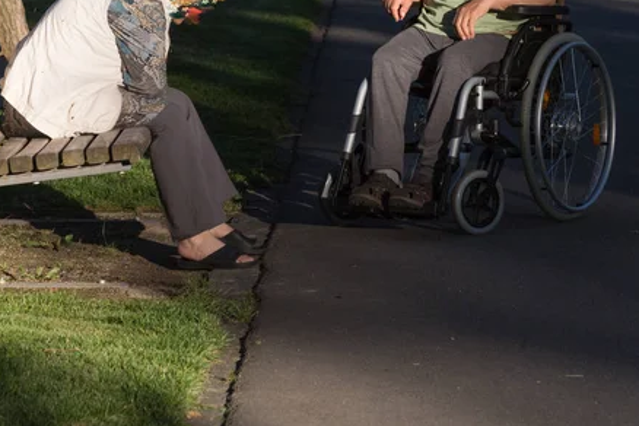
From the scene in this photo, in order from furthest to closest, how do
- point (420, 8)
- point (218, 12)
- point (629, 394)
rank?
point (218, 12), point (420, 8), point (629, 394)

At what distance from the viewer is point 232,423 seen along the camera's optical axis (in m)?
7.38

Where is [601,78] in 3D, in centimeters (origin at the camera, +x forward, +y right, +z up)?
(1146, 124, 60)

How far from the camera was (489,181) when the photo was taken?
10.8 meters

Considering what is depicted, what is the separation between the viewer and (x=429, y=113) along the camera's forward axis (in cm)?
1067

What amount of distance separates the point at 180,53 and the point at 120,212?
6.89 m

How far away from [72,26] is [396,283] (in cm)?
155

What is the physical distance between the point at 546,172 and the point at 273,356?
8.92 ft

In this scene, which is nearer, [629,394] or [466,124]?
[629,394]

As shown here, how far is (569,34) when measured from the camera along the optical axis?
1092 centimetres

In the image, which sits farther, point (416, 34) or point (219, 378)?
point (416, 34)

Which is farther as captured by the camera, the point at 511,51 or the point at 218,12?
the point at 218,12

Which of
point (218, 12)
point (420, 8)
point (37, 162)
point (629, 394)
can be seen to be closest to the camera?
point (629, 394)

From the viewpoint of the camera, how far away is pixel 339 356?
8410mm

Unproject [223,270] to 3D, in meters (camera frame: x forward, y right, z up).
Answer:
(10.03, -0.37, -0.22)

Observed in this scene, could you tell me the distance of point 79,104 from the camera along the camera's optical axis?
976 centimetres

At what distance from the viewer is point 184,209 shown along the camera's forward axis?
9908 millimetres

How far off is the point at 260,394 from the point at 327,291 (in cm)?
184

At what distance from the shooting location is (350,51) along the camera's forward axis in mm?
18830

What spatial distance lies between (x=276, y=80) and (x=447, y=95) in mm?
6122

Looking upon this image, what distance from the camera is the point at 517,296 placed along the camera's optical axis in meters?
9.49

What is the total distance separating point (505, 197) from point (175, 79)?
16.4 ft

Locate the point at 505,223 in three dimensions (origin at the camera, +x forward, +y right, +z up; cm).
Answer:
(1122, 80, -5)
